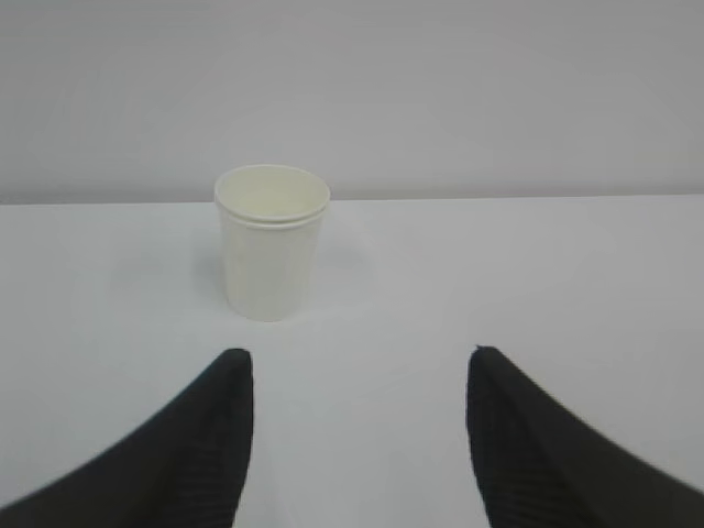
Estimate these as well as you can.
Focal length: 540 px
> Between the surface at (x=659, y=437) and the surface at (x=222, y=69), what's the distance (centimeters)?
40.6 centimeters
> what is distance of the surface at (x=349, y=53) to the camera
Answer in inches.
18.2 inches
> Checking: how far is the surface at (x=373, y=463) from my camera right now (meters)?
0.277 meters
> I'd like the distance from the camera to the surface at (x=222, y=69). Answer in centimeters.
45.0 centimeters
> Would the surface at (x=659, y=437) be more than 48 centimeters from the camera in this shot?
No
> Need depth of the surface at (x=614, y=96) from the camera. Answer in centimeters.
54.5 centimeters
